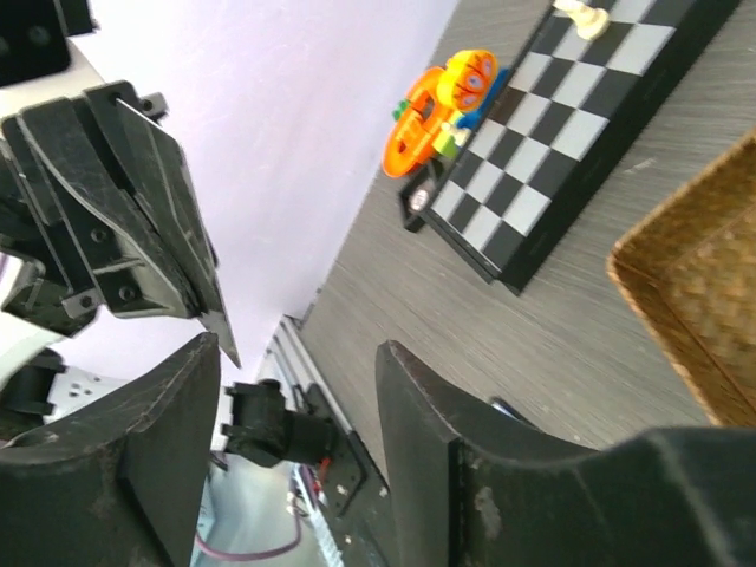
my fingertips and the brown woven tray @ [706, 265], less than 59 cm apart? yes
my fingertips and the chessboard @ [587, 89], less than 28 cm apart? no
